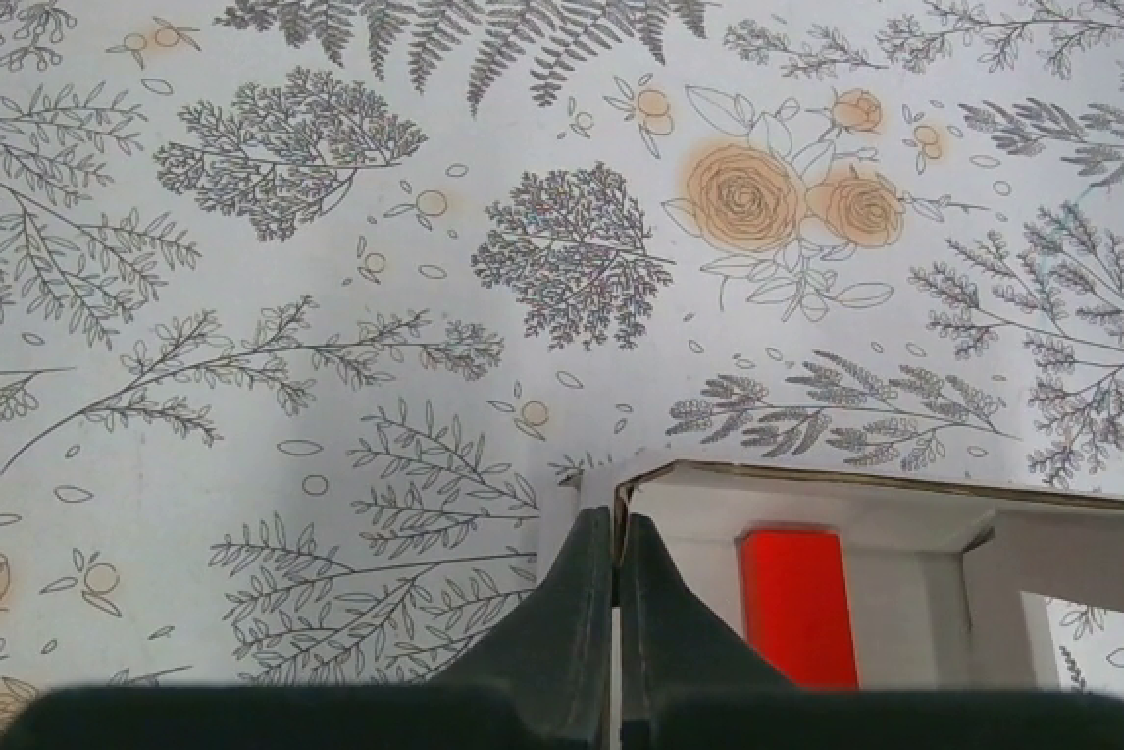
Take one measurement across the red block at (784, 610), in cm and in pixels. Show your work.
Real size: about 2.8 cm
Opposite edges: (745, 615), (848, 603)
Size in the image = sqrt((848 - 745)^2 + (615 - 603)^2) = 104 px
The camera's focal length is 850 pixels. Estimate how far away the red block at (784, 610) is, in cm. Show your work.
Distance = focal length * real size / size in the image = 850 * 2.8 / 104 = 22.9 cm
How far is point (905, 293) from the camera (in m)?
0.274
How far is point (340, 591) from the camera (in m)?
0.218
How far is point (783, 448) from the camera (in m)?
0.251
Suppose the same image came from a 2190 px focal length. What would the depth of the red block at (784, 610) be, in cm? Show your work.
Distance = focal length * real size / size in the image = 2190 * 2.8 / 104 = 59.0 cm
